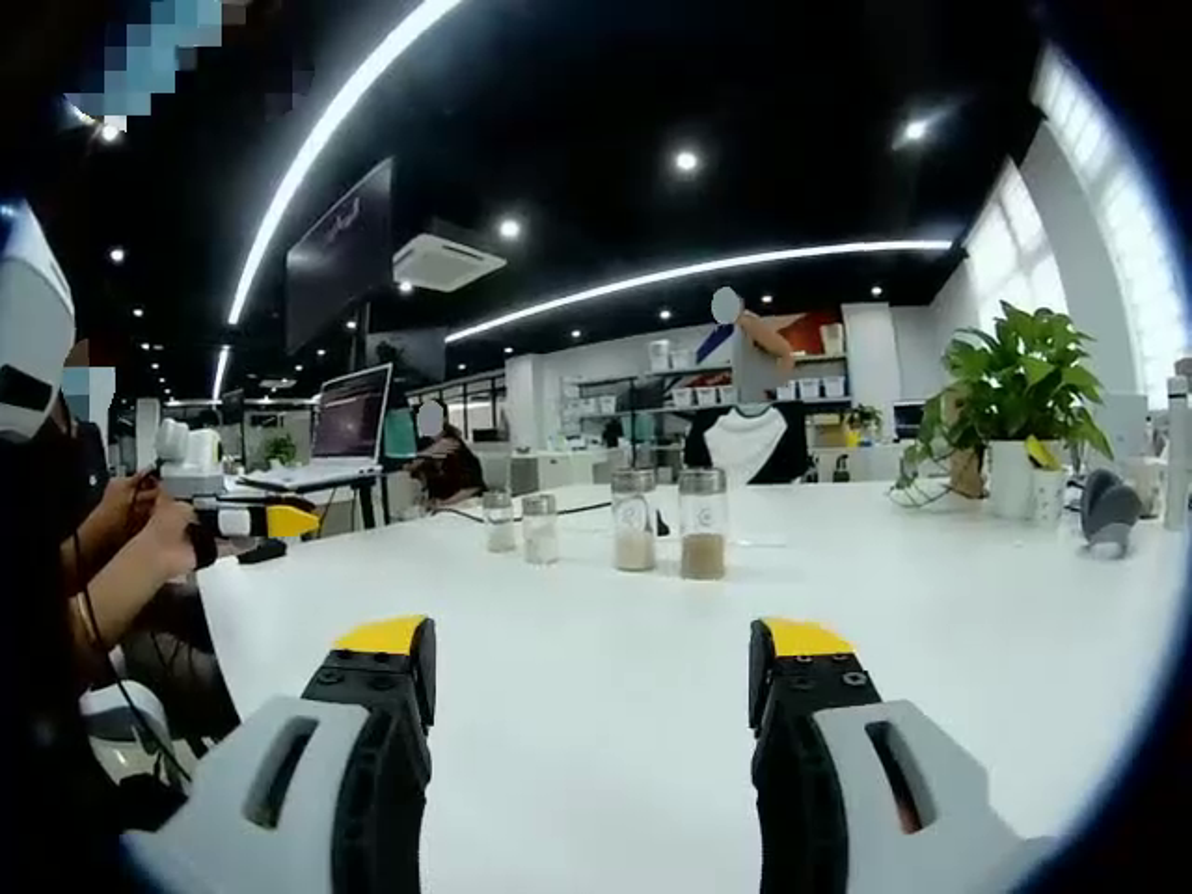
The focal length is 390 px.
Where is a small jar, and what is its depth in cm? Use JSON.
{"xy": [701, 485], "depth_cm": 41.4}
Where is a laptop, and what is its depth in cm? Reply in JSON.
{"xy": [345, 447], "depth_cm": 84.8}
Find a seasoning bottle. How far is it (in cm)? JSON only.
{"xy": [636, 485], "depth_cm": 45.6}
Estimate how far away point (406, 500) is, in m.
2.20
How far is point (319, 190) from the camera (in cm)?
191.6
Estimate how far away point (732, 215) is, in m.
3.11
